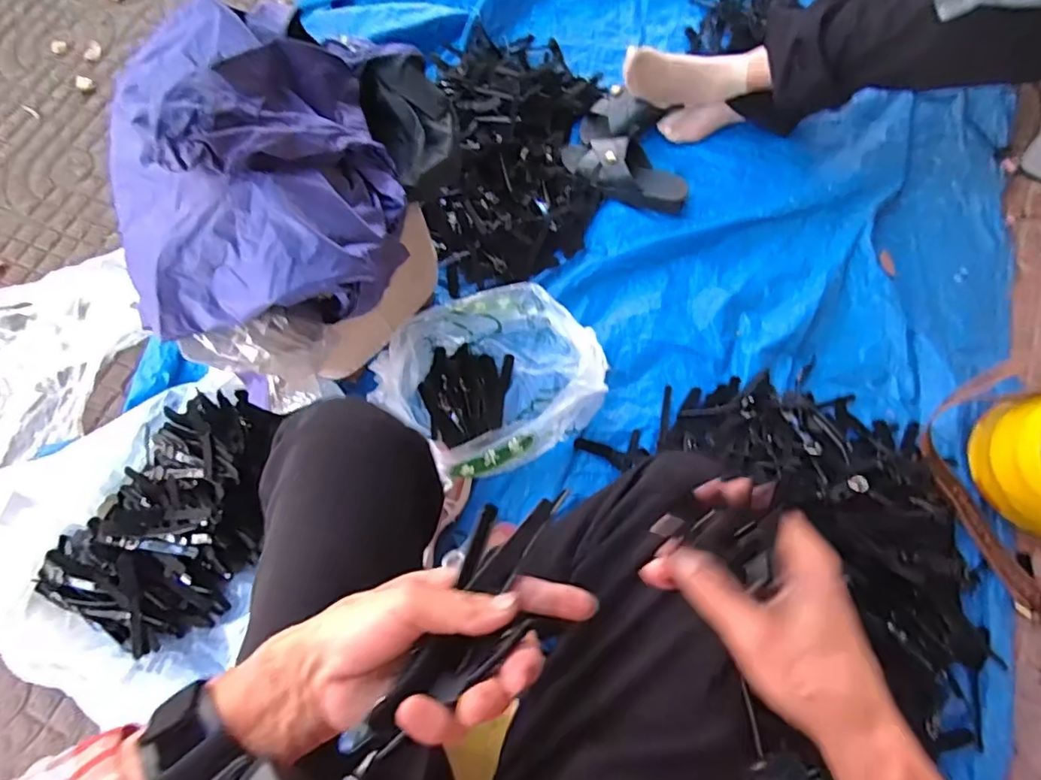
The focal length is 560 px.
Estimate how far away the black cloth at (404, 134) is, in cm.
67.7
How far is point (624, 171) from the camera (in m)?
0.92
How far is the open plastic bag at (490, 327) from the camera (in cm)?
80.5
